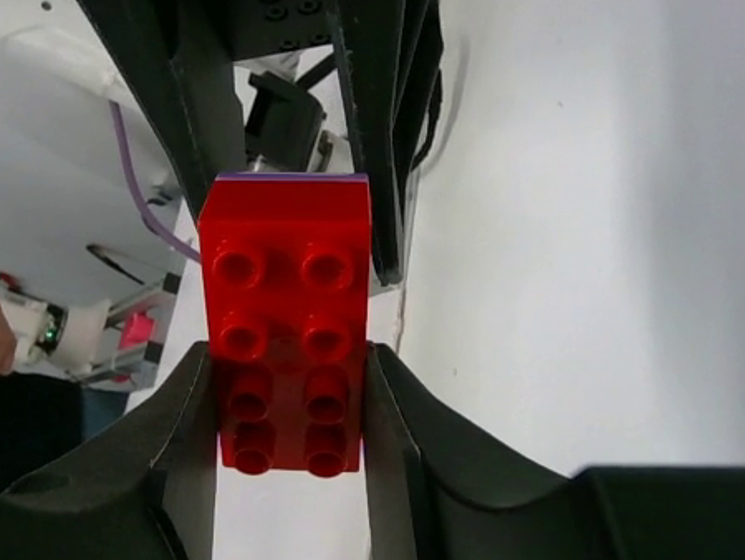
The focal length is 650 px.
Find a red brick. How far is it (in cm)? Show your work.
Pixel: (287, 328)
Endpoints: (284, 174), (284, 469)
Apparent span = 469 − 174 = 295 px
Actual span ≈ 6.4 cm
Depth = focal length × actual span ÷ apparent span = 650 × 6.4 ÷ 295 = 14.1 cm
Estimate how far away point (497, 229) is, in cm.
47.0
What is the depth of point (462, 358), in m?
0.45
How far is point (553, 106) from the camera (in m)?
0.47
